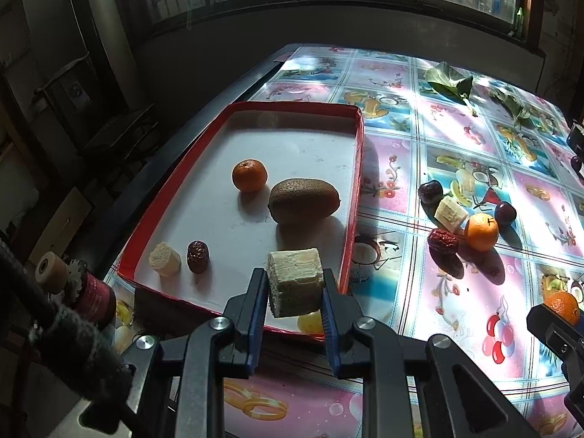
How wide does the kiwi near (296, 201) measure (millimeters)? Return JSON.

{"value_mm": 36}

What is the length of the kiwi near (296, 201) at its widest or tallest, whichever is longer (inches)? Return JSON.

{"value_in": 2.4}

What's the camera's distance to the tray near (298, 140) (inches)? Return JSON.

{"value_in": 12.4}

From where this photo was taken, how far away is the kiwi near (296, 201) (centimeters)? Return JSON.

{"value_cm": 20.3}

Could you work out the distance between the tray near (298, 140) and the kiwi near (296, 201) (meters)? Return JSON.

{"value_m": 0.140}

